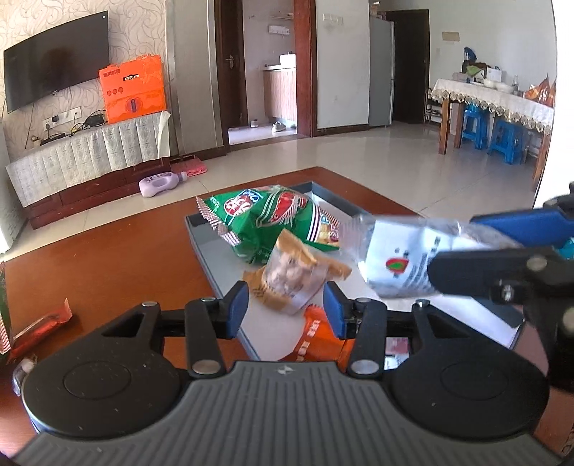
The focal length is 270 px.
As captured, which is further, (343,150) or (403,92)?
(403,92)

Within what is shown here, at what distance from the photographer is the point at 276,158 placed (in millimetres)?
2000

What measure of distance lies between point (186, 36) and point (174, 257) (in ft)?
6.649

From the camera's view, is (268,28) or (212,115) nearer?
(212,115)

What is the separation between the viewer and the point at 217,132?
205.8 cm

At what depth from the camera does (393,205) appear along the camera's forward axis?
372mm

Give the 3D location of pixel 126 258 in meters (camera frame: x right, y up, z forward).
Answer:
(-0.189, -0.038, 0.273)

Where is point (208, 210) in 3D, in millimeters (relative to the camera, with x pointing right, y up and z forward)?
(-77, 16, 257)

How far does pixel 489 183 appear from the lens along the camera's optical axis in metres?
1.608

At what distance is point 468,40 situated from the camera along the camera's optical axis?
2.396m

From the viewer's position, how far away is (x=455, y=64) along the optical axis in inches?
109.47

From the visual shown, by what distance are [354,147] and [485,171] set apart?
4.123 feet

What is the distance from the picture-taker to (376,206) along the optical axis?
37.2cm

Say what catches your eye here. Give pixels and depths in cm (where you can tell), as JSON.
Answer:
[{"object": "table", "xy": [125, 258], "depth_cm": 27.5}, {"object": "dark-rimmed white tray", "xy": [201, 247]}, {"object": "green snack bag", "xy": [265, 218], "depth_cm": 22.2}, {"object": "small tan-wrapped snack pack", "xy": [290, 276]}, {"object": "orange packet", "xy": [316, 340], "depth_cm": 16.1}, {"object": "purple bottle", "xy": [161, 182], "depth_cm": 150.5}]

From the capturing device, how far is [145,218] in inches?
13.93

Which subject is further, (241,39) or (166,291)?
(241,39)

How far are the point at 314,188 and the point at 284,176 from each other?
0.140 metres

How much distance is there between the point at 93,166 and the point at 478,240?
1817mm
